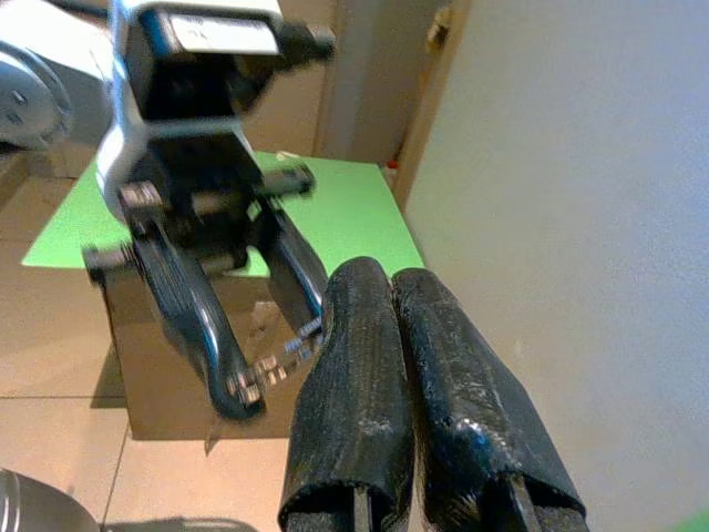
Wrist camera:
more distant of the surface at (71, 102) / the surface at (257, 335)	the surface at (257, 335)
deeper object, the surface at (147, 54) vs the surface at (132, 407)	the surface at (132, 407)
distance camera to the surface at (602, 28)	41.0 cm
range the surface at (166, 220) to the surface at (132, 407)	81.8 cm
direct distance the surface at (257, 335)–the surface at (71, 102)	58.4 cm
